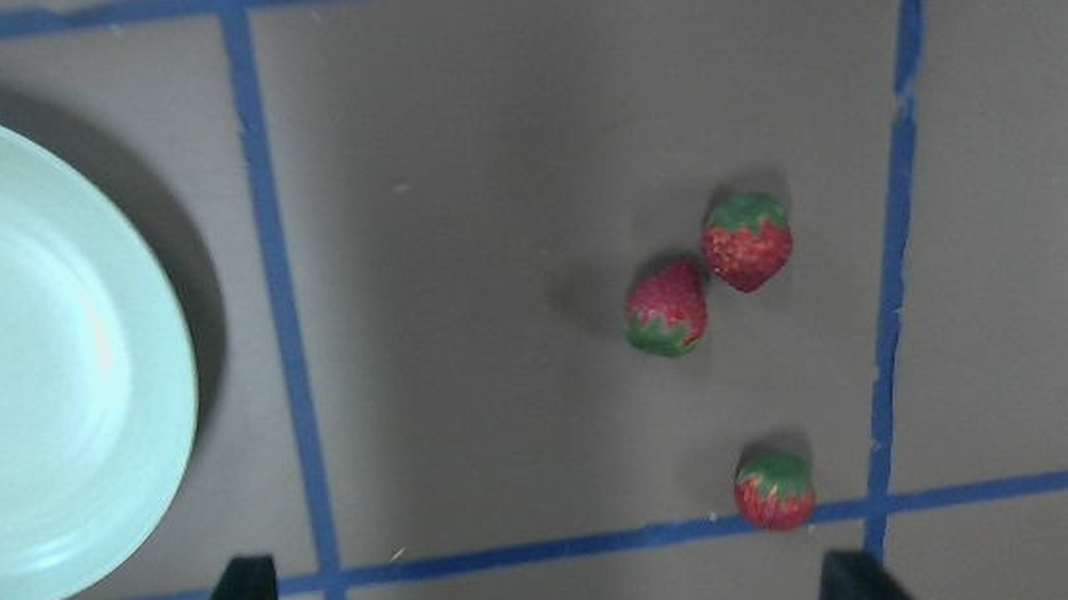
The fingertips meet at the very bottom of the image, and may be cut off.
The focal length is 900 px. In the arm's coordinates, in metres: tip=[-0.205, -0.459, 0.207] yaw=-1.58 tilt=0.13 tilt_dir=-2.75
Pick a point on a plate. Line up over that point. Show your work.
Plate: pixel (24, 369)
Spot straight below the gripper: (496, 292)
Offset right in the picture ≈ -0.180 m
Offset up in the picture ≈ -0.022 m
Picture right, in the arm's axes = (cos(yaw), sin(yaw)) = (cos(-1.58), sin(-1.58)) = (-0.009, -1.000)
Picture up, in the arm's axes = (-sin(yaw), cos(yaw)) = (1.000, -0.009)
Move = offset right * picture right + offset up * picture up = -0.180 * (-0.009, -1.000) + (-0.022) * (1.000, -0.009) = (-0.020, 0.180) m
Goal = tip + move = (-0.205, -0.459) + (-0.020, 0.180) = (-0.225, -0.279) m
Length of the move = sqrt((-0.020)^2 + 0.180^2) = 0.181 m
Lined up to begin with (within 0.02 m)? 0.181 >= 0.02, so no
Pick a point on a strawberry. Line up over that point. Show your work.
Strawberry: pixel (747, 238)
Spot straight below the gripper: (496, 292)
Offset right in the picture ≈ 0.088 m
Offset up in the picture ≈ 0.024 m
Picture right, in the arm's axes = (cos(yaw), sin(yaw)) = (cos(-1.58), sin(-1.58)) = (-0.009, -1.000)
Picture up, in the arm's axes = (-sin(yaw), cos(yaw)) = (1.000, -0.009)
Move = offset right * picture right + offset up * picture up = 0.088 * (-0.009, -1.000) + 0.024 * (1.000, -0.009) = (0.023, -0.088) m
Goal = tip + move = (-0.205, -0.459) + (0.023, -0.088) = (-0.182, -0.547) m
Length of the move = sqrt(0.023^2 + (-0.088)^2) = 0.091 m
Lined up to begin with (within 0.02 m)? 0.091 >= 0.02, so no
